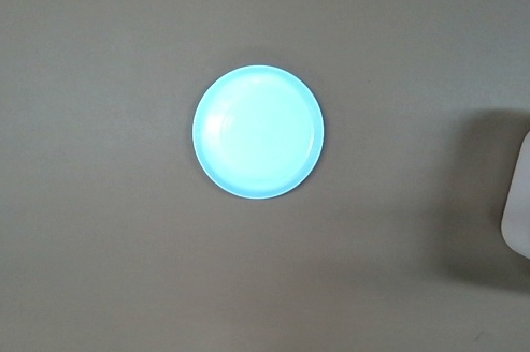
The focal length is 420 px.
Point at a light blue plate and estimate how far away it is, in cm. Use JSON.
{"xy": [258, 125], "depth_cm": 59.5}
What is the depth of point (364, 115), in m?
0.592
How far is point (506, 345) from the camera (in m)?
0.637
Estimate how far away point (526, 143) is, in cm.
55.9
